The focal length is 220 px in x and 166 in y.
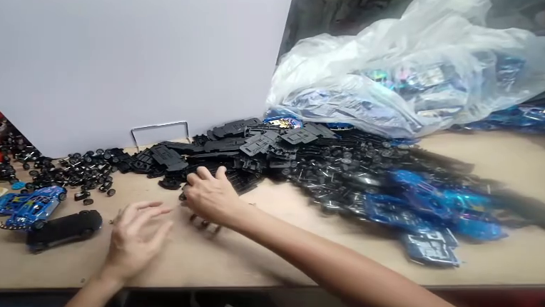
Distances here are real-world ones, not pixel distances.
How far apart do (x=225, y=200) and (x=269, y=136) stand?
1.005ft

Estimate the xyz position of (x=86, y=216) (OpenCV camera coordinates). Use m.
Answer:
(-0.322, 0.147, 0.299)

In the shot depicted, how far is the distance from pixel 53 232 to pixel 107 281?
0.176 m

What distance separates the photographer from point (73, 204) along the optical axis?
1.117ft

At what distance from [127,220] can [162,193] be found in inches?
6.55

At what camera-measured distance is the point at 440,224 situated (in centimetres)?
48.5

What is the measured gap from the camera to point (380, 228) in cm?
48.1

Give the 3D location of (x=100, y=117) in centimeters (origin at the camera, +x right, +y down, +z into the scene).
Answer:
(-44.2, -14.0, 49.7)

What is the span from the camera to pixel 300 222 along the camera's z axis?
17.68 inches

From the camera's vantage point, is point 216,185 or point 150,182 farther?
point 150,182

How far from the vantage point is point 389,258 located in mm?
427

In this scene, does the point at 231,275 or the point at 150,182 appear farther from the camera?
the point at 150,182

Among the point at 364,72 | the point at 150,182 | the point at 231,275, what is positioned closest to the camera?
the point at 231,275

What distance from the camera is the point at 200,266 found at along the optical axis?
12.11 inches

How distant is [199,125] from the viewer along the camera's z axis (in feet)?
1.979

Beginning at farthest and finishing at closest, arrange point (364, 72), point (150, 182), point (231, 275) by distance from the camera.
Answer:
point (364, 72)
point (150, 182)
point (231, 275)

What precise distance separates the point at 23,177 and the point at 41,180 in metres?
0.068

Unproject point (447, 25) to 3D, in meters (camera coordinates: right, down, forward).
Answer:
(0.440, -0.456, 0.920)

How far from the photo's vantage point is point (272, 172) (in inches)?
20.22

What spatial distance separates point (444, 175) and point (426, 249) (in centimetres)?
24.5

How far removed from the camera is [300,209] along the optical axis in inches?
18.71

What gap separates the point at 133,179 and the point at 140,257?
0.911 feet
